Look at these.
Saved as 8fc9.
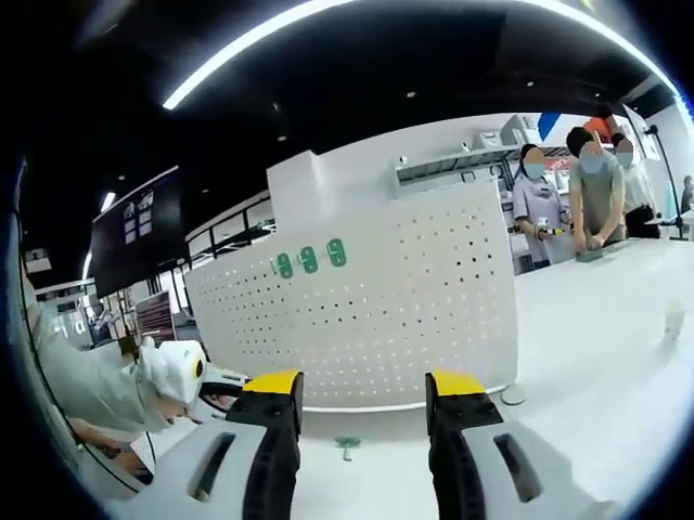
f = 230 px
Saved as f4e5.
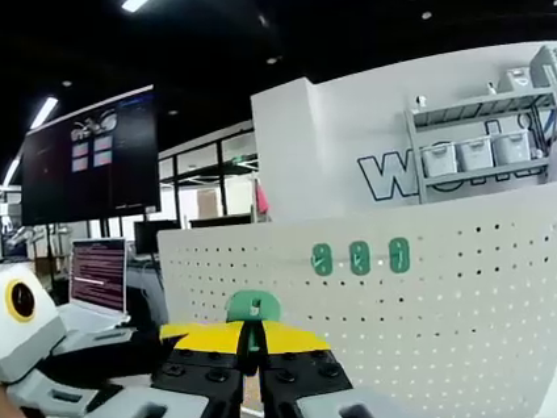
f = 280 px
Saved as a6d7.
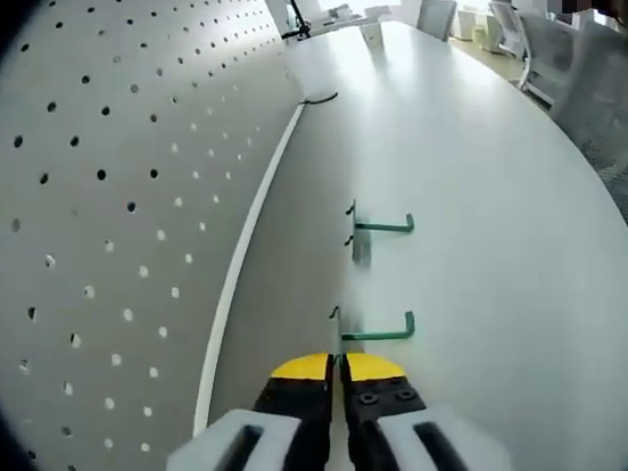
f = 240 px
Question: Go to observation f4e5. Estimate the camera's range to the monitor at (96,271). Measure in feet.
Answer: It's roughly 2.4 ft from the lens.

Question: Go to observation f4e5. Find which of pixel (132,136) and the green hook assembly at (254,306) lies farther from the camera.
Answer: The more distant is pixel (132,136).

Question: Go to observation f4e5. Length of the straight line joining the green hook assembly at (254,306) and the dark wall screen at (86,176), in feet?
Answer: Somewhere around 2.5 ft.

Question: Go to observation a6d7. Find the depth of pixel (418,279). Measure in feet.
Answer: Roughly 0.4 ft.

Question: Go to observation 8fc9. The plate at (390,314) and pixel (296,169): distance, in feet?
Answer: approx 9.5 ft

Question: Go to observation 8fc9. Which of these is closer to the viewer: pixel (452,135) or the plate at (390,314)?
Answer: The plate at (390,314), I think.

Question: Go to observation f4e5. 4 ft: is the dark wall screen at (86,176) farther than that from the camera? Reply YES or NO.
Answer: NO

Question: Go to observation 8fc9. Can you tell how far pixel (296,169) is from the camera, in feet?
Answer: Somewhere near 9.1 ft.

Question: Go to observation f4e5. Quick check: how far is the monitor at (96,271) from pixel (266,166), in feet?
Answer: I'd say 7.9 ft.

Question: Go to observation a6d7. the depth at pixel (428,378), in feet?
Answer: Its depth is about 0.3 ft.

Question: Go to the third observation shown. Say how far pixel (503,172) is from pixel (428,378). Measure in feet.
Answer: My estimate is 0.6 ft.

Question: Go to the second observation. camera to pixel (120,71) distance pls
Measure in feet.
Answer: Roughly 7.5 ft.

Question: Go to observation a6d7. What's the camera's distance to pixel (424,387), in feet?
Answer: Roughly 0.3 ft.

